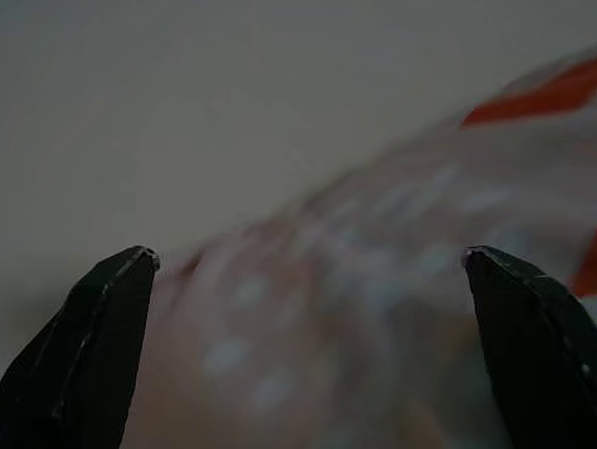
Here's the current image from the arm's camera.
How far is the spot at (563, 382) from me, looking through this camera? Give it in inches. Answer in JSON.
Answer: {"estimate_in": 3.0}
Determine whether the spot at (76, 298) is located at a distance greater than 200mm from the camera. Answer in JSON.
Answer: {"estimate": false}
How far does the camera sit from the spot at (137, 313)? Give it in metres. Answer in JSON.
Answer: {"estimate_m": 0.100}
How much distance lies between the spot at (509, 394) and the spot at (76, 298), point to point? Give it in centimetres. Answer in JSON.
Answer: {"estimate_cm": 7.4}
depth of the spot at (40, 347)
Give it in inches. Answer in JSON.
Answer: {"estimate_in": 2.9}
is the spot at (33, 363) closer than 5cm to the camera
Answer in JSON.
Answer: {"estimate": false}
